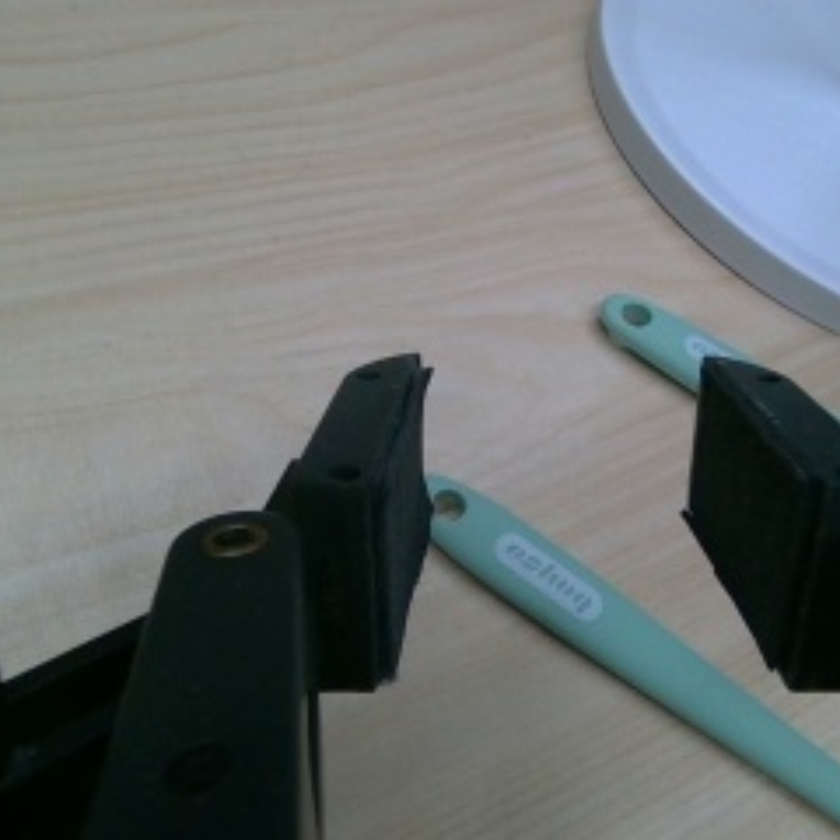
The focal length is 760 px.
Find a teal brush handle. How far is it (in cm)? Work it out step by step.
Position in the image: (488, 540)
Endpoints: (636, 688), (673, 637)
Size in the image = √((673 − 636)² + (688 − 637)²) = 63 px
Real size ≈ 1.2 cm
Distance from the camera = focal length × real size ÷ size in the image = 760 × 1.2 ÷ 63 = 14.5 cm
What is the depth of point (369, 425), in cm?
8.8
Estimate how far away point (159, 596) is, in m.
0.065
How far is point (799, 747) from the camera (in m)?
0.147
